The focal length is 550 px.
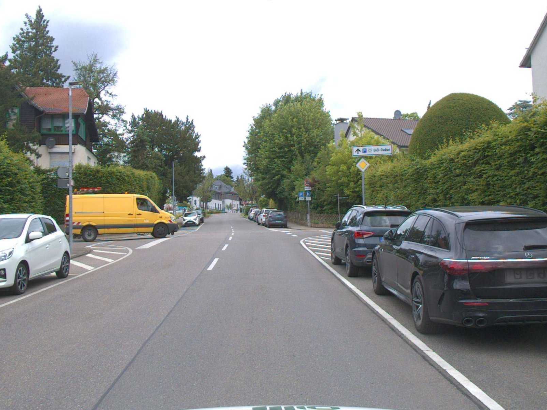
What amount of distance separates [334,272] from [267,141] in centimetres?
5456

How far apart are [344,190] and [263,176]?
25.5 metres

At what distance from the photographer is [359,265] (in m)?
12.0

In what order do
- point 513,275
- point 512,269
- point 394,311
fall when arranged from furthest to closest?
point 394,311, point 512,269, point 513,275

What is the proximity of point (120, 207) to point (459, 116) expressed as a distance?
59.6 ft

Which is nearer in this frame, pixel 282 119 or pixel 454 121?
pixel 454 121

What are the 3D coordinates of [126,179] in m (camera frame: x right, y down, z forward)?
(-11.29, -1.90, 42.27)

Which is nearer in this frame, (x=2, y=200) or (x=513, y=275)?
(x=513, y=275)

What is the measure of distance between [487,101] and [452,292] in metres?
13.0

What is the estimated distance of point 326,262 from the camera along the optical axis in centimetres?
1525

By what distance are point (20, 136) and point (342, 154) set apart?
23.3 metres

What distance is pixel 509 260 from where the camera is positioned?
19.2 ft

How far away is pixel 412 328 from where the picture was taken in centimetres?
712

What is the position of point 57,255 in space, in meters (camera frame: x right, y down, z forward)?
(-4.79, 1.07, 12.17)

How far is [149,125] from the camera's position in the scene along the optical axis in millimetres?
61697

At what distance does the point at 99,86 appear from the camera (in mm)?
66103

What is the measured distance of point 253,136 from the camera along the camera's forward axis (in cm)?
6840

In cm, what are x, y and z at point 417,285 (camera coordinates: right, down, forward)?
(188, 99, 720)

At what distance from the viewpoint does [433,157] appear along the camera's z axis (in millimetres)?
16647

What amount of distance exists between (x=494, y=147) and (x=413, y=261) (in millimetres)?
6184

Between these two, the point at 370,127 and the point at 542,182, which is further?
the point at 370,127

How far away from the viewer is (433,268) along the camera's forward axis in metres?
6.54

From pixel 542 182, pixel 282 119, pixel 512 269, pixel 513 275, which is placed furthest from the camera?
pixel 282 119
